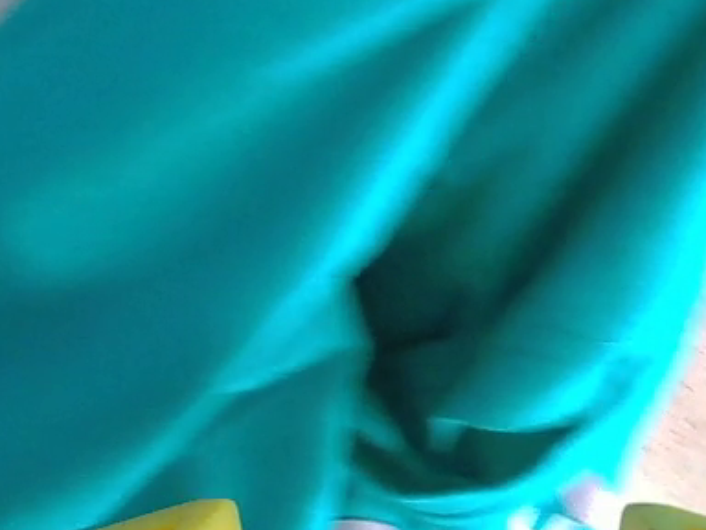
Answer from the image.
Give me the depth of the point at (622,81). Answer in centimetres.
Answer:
Its depth is about 11.9cm.
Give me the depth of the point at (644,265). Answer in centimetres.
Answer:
Its depth is about 11.9cm.
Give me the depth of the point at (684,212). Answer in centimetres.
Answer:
Its depth is about 11.3cm.
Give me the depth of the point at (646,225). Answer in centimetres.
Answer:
Its depth is about 11.7cm.
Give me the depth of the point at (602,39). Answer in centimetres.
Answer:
Its depth is about 11.9cm.
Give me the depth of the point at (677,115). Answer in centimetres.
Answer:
Its depth is about 11.2cm.
